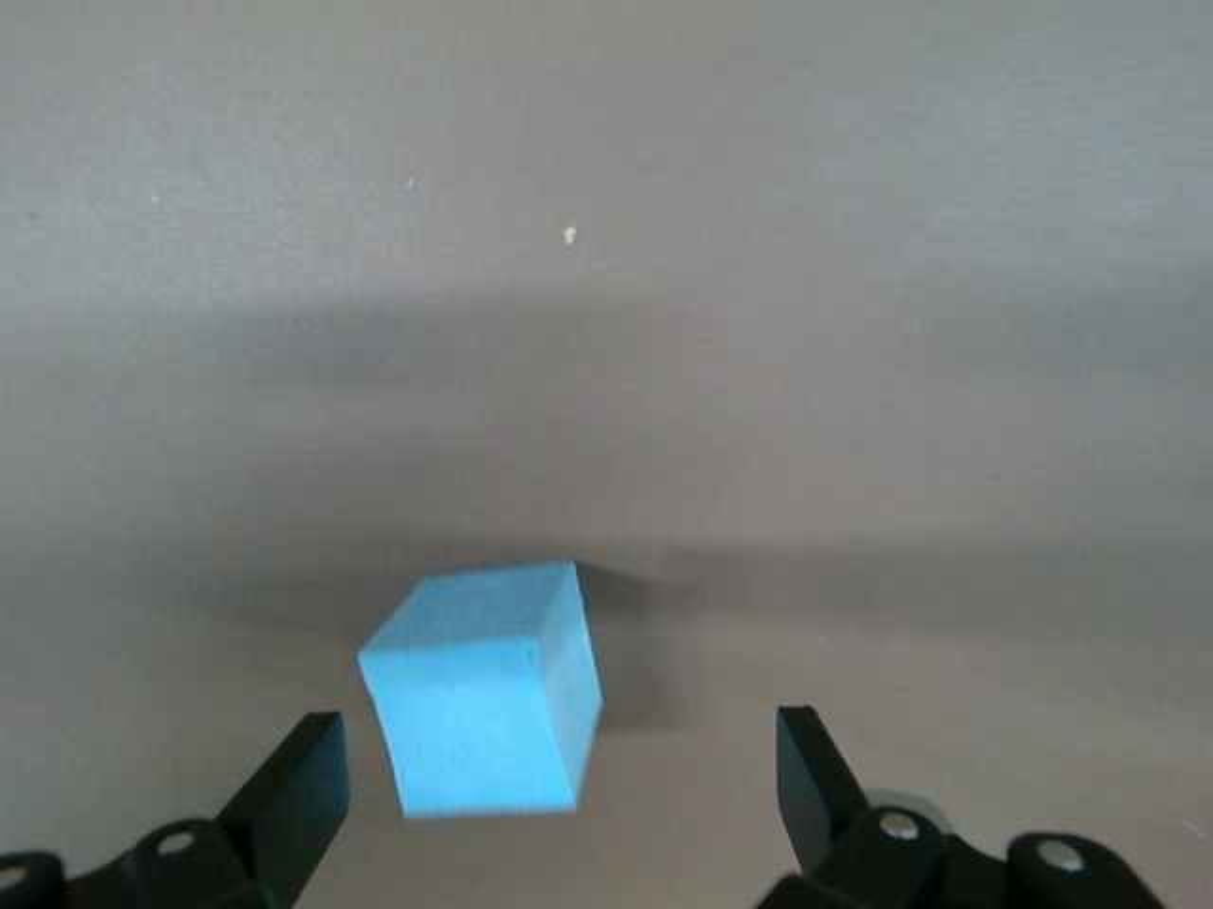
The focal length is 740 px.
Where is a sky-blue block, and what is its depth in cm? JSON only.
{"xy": [482, 677], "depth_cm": 20.9}
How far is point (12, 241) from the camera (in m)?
0.265
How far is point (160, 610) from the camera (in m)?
0.299
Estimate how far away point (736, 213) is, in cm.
23.2
